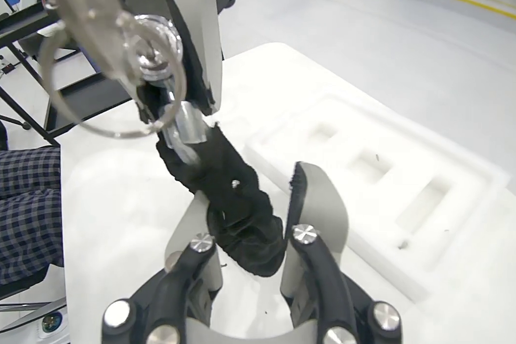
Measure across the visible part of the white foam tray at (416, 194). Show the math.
Physical size ≈ 30.4 cm
Opposite edges: (282, 118), (465, 240)
Size in pixels = √((465 − 282)² + (240 − 118)²) = 220 px
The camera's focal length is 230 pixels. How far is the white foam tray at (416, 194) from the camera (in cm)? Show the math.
Distance from the camera = focal length × physical size / size in pixels = 230 × 30.4 / 220 = 31.8 cm
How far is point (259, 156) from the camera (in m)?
0.377
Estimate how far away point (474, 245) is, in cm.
26.9
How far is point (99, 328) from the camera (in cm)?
27.7
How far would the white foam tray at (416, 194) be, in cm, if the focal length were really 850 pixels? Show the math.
Distance from the camera = focal length × physical size / size in pixels = 850 × 30.4 / 220 = 117.5 cm
